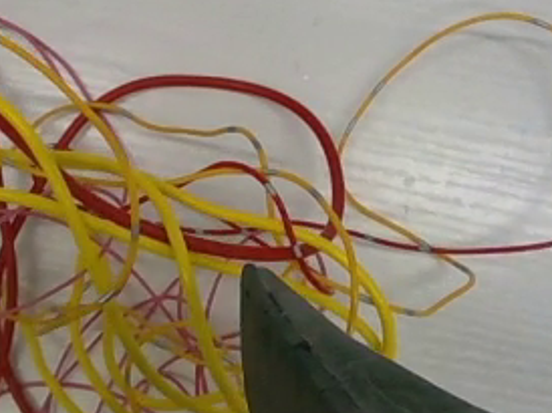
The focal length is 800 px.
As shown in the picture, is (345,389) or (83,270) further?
(83,270)

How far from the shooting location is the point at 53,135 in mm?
234

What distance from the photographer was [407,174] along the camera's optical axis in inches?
9.42

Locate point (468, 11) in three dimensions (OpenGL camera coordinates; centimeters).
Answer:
(5.4, 5.6, -24.1)

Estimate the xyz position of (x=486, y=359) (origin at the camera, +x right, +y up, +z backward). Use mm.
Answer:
(58, -43, -240)

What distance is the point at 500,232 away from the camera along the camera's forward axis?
240 millimetres

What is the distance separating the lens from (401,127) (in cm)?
23.9

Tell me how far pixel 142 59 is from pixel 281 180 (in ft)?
0.180

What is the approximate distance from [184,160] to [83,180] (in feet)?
0.100

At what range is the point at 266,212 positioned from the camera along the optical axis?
236 millimetres

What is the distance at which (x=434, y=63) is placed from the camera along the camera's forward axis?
0.240m

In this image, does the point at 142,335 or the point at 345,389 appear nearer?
the point at 345,389

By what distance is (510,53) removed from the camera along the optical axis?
0.241 metres

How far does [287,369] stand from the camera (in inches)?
4.25

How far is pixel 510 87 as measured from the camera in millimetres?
241

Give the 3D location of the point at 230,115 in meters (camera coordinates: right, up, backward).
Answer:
(-0.014, 0.027, -0.237)

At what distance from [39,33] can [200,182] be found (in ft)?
0.220

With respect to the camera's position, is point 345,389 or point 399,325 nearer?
point 345,389

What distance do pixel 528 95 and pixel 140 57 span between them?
112mm

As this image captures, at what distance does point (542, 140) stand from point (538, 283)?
4.1 cm
